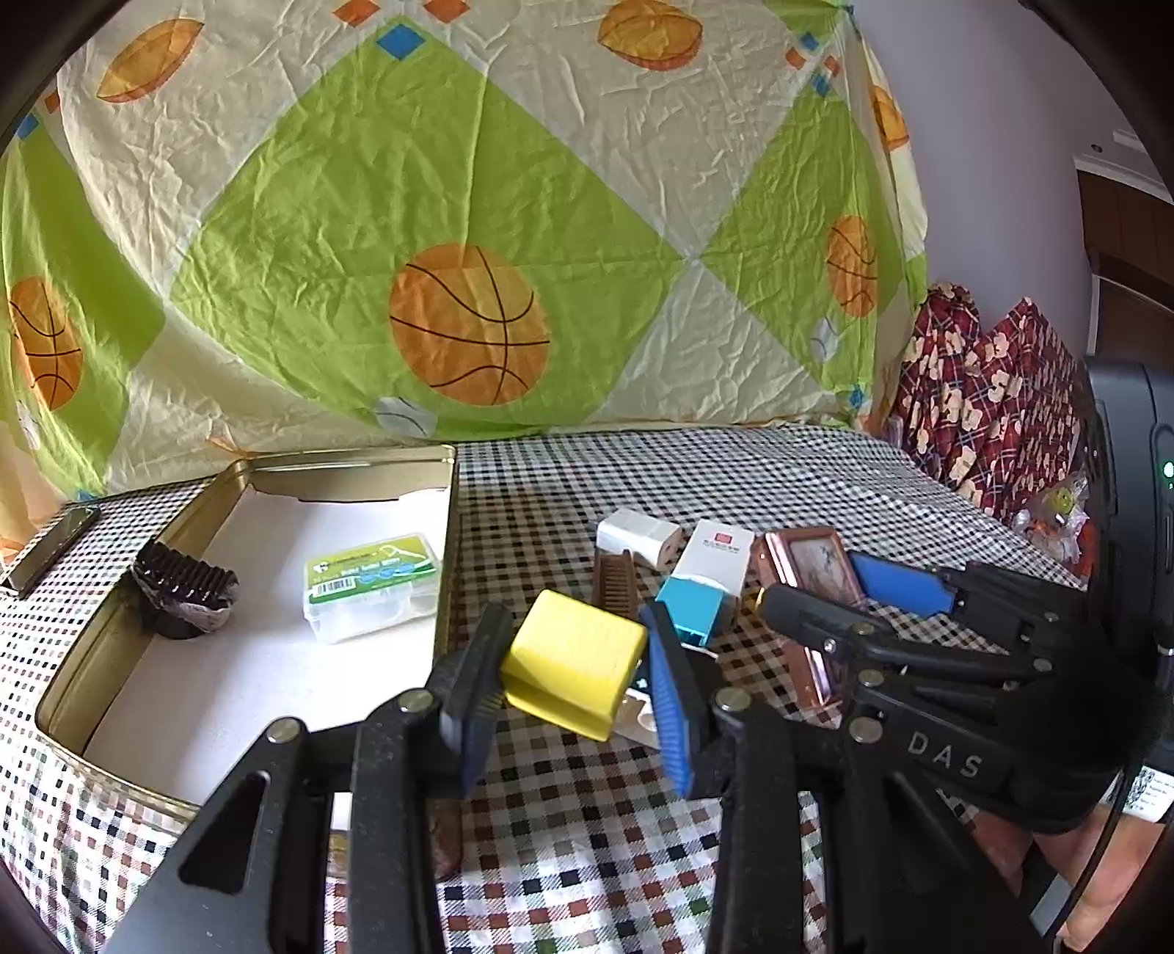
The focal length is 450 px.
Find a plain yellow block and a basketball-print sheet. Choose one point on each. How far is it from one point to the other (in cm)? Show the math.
Plain yellow block: pixel (569, 667), depth: about 9.6 cm
Basketball-print sheet: pixel (291, 223), depth: about 27.9 cm
Gap across the image: about 37.3 cm
Depth gap = 27.9 - 9.6 = 18.3 cm
Distance = sqrt(gap across the image^2 + depth gap^2) = sqrt(37.3^2 + 18.3^2) = 41.5 cm
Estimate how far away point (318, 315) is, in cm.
33.0
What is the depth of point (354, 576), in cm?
21.1
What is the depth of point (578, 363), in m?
0.443
